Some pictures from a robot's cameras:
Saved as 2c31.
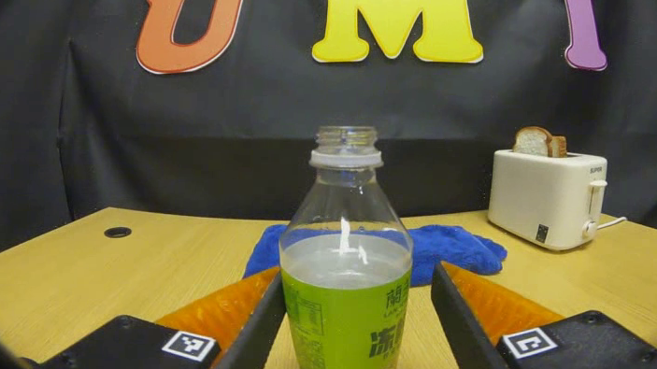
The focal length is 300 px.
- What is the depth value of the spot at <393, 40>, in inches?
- About 17.6 in from the camera.
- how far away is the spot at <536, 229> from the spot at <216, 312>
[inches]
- Looks like 16.8 in.
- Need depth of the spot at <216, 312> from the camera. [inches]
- Approximately 4.3 in.
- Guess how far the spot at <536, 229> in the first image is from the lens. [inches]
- Roughly 13.9 in.
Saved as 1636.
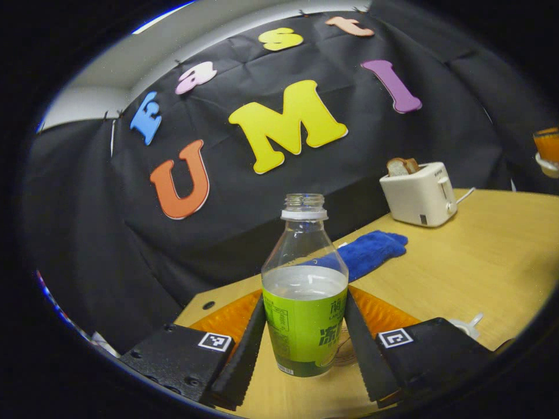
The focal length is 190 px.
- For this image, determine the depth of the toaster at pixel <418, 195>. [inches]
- Somewhere near 12.9 in.
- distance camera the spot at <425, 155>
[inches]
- Roughly 17.5 in from the viewpoint.
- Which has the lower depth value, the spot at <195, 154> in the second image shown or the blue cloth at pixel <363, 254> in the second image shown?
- The blue cloth at pixel <363, 254> in the second image shown, I think.
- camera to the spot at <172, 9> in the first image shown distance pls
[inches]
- Depth: 18.2 in.
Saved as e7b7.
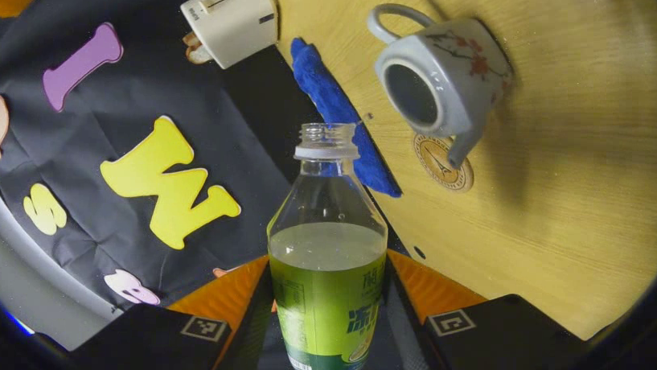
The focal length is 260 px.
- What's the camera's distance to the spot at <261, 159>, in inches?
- I'd estimate 22.2 in.
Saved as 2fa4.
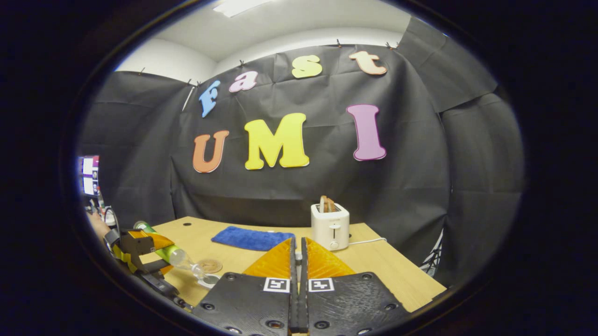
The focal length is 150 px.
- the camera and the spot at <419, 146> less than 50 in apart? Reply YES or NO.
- YES
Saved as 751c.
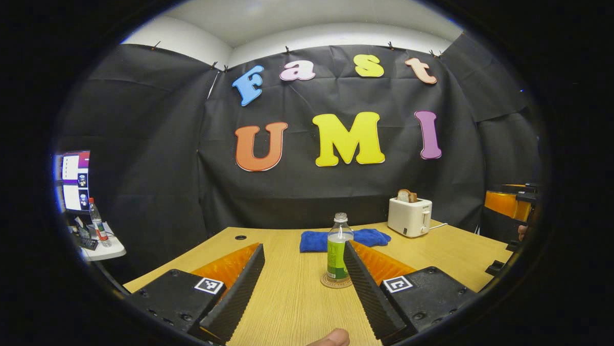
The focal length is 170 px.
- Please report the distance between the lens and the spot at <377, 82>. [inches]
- Maybe 28.1 in.
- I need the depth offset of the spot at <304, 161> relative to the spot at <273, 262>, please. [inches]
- About 12.6 in further away.
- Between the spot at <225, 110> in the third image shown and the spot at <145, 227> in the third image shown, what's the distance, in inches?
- The distance is about 16.7 in.
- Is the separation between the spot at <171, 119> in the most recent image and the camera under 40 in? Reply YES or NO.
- YES
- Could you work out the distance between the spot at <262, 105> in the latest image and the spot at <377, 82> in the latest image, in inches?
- The distance is about 26.3 in.
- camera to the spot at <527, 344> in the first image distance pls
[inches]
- That's 2.5 in.
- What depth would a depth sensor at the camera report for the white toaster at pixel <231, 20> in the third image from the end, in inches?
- Approximately 11.3 in.
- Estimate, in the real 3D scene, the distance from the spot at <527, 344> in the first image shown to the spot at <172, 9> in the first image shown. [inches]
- About 29.0 in.
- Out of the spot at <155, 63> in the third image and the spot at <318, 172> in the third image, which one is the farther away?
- That would be the spot at <155, 63> in the third image.
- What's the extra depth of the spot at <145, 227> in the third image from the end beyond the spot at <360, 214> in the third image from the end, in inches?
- Estimated 17.5 in.
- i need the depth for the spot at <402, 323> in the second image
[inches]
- I'd estimate 2.4 in.
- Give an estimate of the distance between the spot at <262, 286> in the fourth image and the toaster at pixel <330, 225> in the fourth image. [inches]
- Somewhere around 17.1 in.
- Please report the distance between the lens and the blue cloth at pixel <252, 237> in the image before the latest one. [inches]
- About 25.2 in.
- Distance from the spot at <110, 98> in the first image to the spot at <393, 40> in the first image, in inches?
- approx 23.7 in
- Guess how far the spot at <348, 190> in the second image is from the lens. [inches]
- Approximately 19.9 in.
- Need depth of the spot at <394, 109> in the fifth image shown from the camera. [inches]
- 27.3 in.
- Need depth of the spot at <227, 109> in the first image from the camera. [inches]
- Roughly 19.0 in.
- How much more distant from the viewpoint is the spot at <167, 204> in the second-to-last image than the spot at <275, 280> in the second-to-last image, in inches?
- I'd say 32.4 in.
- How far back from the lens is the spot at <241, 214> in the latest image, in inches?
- Close to 29.0 in.
